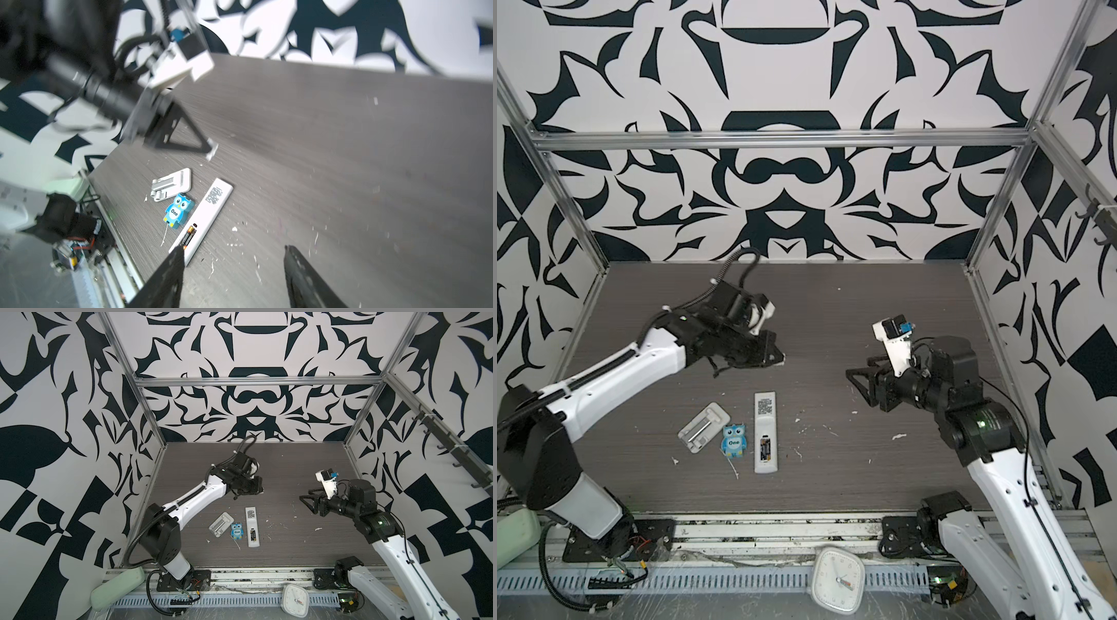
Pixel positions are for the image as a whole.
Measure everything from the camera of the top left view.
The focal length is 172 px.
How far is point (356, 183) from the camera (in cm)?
32.4
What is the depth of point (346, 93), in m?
0.439
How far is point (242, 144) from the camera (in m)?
0.469
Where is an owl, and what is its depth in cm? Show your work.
Pixel: (177, 210)
Opposite edges: (168, 206), (187, 216)
Size in the image = √((187 - 168)² + (216 - 206)²) = 21 px
Actual size ≈ 5.4 cm
Distance from the camera = focal length × actual size / size in the image = 172 × 5.4 / 21 = 44.2 cm
